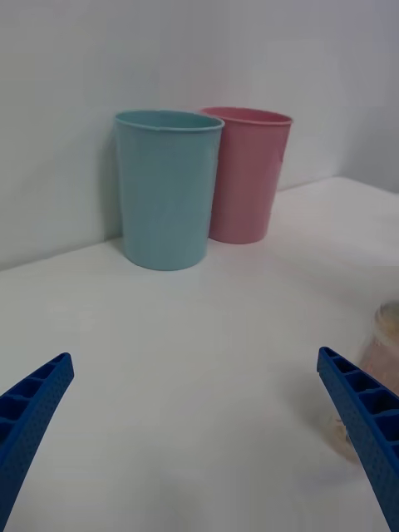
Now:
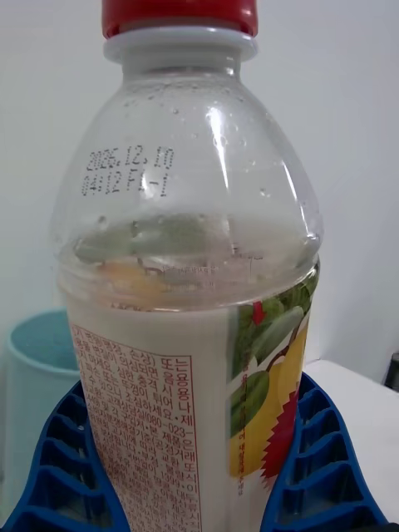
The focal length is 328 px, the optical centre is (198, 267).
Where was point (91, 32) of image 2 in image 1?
out of view
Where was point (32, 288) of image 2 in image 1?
[114, 88]
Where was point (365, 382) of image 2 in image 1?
[373, 189]
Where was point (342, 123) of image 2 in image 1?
out of view
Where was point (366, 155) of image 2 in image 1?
out of view
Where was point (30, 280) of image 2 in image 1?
[112, 81]
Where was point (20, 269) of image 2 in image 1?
[105, 71]
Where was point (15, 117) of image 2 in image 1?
out of view
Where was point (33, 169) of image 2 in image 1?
out of view
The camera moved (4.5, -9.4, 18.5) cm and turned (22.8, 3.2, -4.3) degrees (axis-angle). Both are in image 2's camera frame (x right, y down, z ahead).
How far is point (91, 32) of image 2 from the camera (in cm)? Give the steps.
In image 1: out of view, so can't triangulate
Depth ≈ 33.9 cm
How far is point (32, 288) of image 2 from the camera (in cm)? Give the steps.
In image 1: (114, 88)
Lens distortion: small
Without the rotation = (114, 88) rotated by (-22.8, -3.2, 4.3) degrees = (113, 227)
Parallax in x = 113 - 32 = 81 px
Pixels from centre = 113 - 198 = -85 px
Depth = (focal length × move right - pixels from centre × move ahead) / parallax = (328 × 4.5 - (-85) × 18.5) / 81 = (1476 - (-1572.5)) / 81 = 3048.5 / 81 = 37.6 cm
